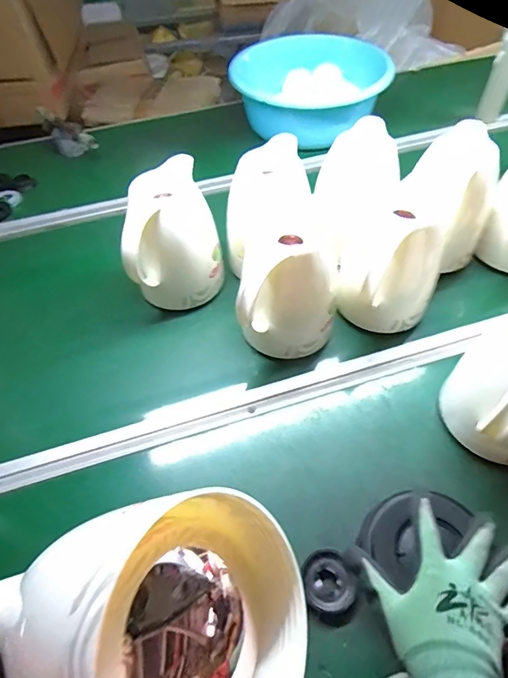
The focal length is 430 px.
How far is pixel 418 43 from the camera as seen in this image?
1.525m

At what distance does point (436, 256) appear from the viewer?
0.646 m

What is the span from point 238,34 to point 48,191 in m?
2.003

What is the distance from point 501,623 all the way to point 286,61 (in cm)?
122.3

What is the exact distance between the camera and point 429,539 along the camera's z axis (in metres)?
0.410

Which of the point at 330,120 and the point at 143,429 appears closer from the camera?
the point at 143,429

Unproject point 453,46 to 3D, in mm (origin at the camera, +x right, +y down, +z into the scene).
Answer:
(698, -1022, 1501)

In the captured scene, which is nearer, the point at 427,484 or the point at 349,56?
the point at 427,484

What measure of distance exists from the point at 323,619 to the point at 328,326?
389 mm

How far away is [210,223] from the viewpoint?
2.277 feet

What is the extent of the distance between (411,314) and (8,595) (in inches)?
24.64

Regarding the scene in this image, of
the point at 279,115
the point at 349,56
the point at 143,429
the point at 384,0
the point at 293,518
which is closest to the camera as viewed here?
the point at 293,518

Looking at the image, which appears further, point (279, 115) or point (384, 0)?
point (384, 0)

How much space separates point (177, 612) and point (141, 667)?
0.113 ft

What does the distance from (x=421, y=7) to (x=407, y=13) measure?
0.086 metres

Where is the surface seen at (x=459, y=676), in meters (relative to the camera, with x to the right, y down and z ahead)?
(0.153, 0.251, 0.319)

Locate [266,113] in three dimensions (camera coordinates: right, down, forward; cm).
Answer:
(2.9, -51.0, 97.0)

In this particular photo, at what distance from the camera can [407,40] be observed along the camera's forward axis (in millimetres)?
1512

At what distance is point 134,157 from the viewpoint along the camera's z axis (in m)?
1.043

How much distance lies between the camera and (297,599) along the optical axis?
0.979 ft

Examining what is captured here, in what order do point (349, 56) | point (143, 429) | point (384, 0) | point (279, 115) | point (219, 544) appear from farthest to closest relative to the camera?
point (384, 0)
point (349, 56)
point (279, 115)
point (143, 429)
point (219, 544)

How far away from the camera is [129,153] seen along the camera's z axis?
103.3 cm

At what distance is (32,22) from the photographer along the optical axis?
120.6cm
